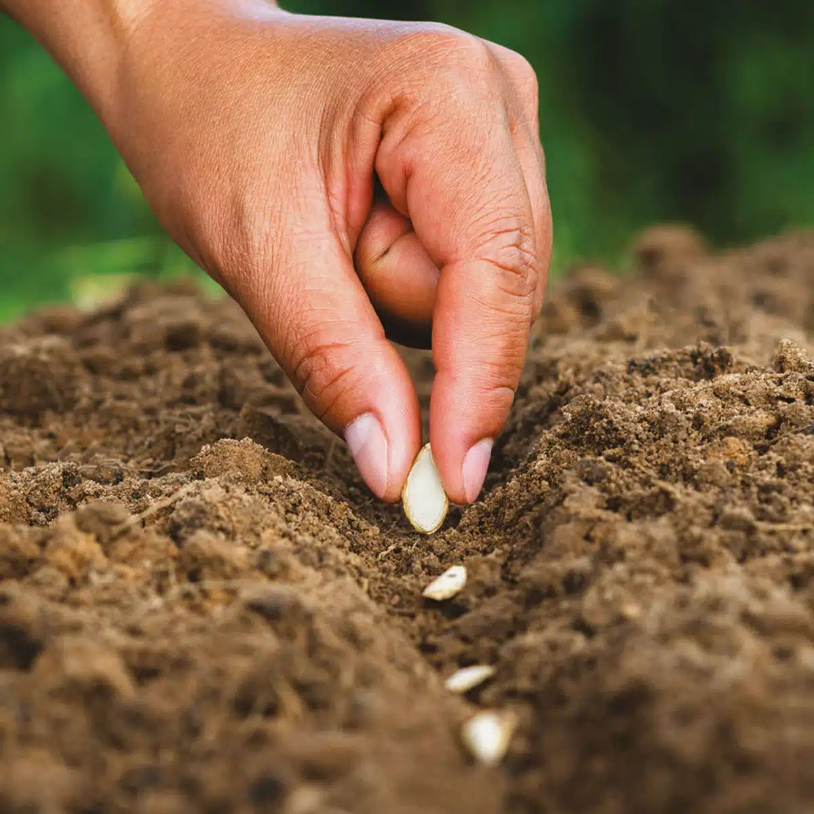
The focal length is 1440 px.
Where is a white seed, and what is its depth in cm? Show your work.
Position in the image: (424, 494)
Opposite edges: (422, 447), (427, 533)
Span in pixels = sqrt((427 - 422)**2 + (533 - 447)**2) = 86 px
Real span ~ 1.7 cm
Distance = focal length * real span / span in pixels = 1440 * 1.7 / 86 = 28.5 cm
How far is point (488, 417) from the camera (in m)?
0.286
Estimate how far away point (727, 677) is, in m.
0.209
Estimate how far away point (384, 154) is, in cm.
28.9
